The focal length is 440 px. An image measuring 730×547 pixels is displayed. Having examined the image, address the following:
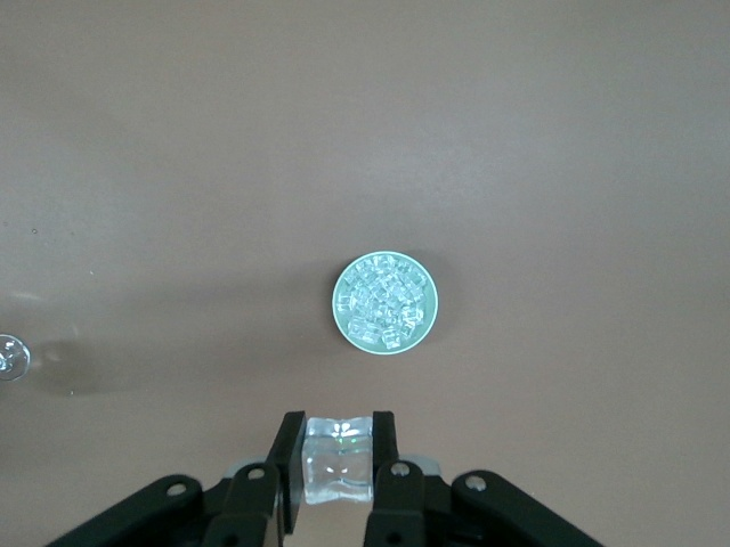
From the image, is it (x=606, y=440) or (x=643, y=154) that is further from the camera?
(x=606, y=440)

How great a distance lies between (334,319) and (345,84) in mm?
317

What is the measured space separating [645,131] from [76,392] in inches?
34.46

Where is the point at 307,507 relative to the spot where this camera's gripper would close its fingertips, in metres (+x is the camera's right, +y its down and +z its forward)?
(-0.079, 0.290, 0.495)

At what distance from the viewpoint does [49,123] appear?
0.586 meters

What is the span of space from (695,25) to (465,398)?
580 mm

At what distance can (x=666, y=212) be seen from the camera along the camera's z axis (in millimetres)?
601

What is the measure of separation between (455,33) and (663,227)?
0.386 m

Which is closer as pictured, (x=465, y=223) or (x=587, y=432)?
(x=465, y=223)

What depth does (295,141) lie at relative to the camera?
0.590 m

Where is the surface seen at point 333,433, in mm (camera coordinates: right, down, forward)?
(-11, 52, 144)

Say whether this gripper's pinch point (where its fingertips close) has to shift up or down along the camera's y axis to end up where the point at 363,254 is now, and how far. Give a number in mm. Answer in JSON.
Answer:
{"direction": "up", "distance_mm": 88}

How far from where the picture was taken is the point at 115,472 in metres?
0.652

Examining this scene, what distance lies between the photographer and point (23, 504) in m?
0.659

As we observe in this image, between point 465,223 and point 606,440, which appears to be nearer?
point 465,223

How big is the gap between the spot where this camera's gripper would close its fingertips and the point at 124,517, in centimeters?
7.9

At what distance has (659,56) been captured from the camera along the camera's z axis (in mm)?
574

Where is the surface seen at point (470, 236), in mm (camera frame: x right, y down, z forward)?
(141, -53, 606)

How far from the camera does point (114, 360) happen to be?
629mm

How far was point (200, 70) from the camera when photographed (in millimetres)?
577

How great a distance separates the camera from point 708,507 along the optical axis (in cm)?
65.9

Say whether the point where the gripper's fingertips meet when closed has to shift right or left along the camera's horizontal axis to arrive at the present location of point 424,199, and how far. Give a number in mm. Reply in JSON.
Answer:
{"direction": "right", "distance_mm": 89}

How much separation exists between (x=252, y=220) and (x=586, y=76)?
1.591 ft

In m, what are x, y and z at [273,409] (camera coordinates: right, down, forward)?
(-0.137, 0.195, 0.638)

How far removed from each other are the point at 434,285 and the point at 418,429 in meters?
0.223
